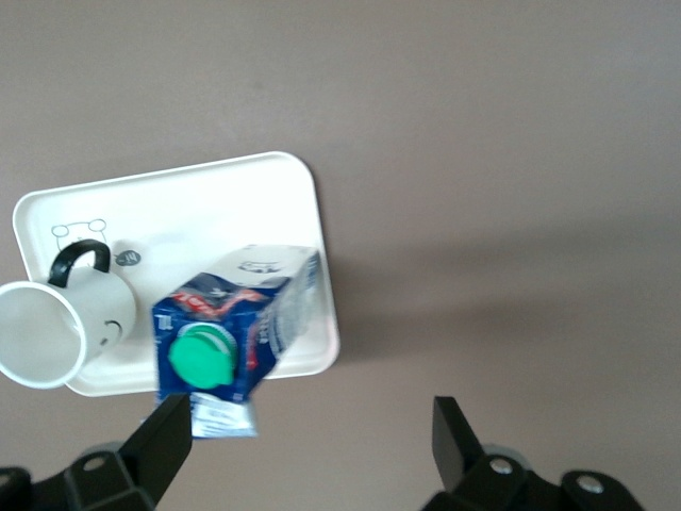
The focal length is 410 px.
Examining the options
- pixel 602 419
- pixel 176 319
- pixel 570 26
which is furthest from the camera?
pixel 602 419

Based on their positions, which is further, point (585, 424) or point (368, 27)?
point (585, 424)

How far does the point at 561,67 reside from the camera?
0.350 meters

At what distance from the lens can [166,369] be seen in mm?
229

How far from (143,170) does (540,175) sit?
37.2 centimetres

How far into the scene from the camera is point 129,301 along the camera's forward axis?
399 mm

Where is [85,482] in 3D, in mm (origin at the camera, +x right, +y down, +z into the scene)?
(-62, 55, 99)

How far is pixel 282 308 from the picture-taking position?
0.271m

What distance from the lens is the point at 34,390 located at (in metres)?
0.457

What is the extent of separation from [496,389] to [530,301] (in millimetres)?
95

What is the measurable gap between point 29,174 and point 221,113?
0.686 feet

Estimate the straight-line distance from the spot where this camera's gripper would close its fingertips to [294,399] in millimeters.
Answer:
285

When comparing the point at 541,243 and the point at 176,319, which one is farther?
the point at 541,243

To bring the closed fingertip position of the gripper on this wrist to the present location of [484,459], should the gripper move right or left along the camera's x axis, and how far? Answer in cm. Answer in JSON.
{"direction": "right", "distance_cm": 4.9}

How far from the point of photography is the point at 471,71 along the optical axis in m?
0.357

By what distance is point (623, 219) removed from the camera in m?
0.369

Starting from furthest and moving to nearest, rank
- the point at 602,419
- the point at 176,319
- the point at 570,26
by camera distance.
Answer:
the point at 602,419 → the point at 570,26 → the point at 176,319

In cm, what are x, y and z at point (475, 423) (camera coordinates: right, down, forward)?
(13.5, 17.0, 41.9)

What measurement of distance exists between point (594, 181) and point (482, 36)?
0.161 metres

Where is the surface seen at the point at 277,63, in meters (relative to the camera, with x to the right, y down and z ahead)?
(-0.060, -0.175, 0.369)

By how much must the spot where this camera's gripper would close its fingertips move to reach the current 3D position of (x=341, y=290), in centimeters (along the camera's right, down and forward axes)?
(0.9, -2.8, 24.0)

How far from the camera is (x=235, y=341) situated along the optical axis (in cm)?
21.7

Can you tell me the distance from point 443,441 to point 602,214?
32.8 centimetres

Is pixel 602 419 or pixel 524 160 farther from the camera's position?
pixel 602 419

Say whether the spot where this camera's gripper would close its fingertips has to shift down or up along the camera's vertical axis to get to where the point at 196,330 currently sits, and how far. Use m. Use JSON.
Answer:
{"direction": "up", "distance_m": 0.021}

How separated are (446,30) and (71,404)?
543mm

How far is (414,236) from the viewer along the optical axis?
388mm
